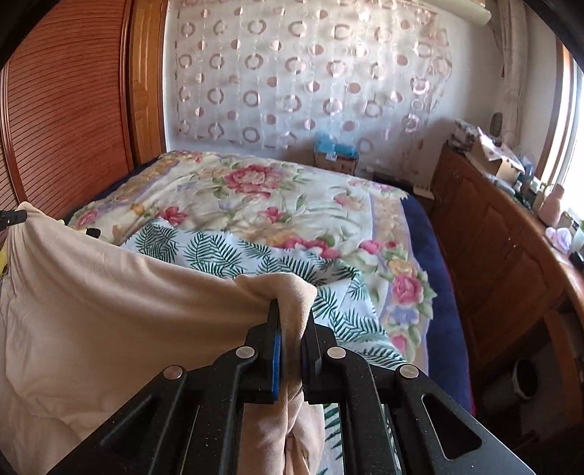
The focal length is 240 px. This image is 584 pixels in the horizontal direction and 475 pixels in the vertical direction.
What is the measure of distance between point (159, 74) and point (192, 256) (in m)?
1.897

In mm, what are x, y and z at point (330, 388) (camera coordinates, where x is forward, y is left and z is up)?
(64, -13, -48)

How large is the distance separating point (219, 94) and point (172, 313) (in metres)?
1.962

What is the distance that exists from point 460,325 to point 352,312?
0.401 m

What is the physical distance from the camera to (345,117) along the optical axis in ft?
5.236

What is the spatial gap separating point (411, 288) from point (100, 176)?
1.371m

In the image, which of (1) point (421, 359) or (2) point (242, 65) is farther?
(2) point (242, 65)

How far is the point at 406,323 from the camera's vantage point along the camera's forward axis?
1.780 feet

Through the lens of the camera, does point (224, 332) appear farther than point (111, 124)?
No

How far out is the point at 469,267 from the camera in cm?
109.8

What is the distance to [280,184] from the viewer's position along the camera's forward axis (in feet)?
3.463

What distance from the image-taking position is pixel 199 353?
0.127 m

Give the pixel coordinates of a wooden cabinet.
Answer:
(497, 246)

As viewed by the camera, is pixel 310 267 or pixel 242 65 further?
pixel 242 65

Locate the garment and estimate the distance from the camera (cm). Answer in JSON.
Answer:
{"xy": [112, 304], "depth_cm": 13.8}

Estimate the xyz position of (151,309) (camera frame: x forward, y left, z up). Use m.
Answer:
(0.138, 0.099, -0.050)

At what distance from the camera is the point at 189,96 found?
1615 mm

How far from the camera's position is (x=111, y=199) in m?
0.788

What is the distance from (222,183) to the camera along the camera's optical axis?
3.347 ft
